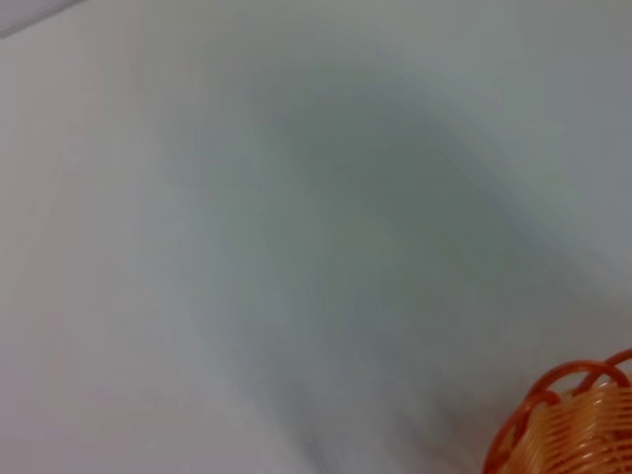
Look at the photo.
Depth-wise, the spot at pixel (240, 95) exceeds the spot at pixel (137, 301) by 1.8 inches.
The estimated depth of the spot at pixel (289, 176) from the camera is 12.1 inches.
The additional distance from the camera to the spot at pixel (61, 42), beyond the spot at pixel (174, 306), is 2.4 inches.
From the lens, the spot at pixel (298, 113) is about 12.7 inches away.
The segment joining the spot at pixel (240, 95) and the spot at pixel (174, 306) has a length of 4.8 inches.
